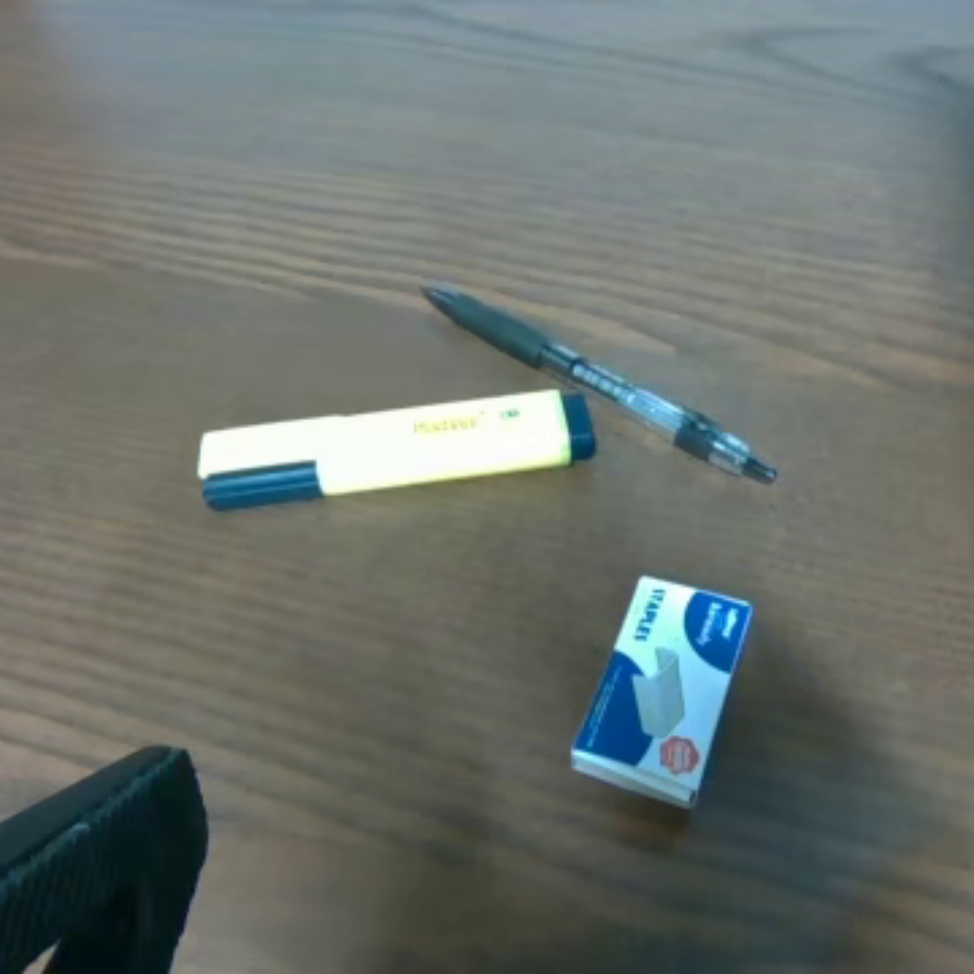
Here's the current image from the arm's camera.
1. To crop this photo so the highlighter near (450, 442) stays in but the pen near (704, 442) is cut off, which side should I trim from, right or left?
Right.
2. If a vertical line swept across the image from right to left, which would it hit last: the highlighter near (450, 442) or the pen near (704, 442)?
The highlighter.
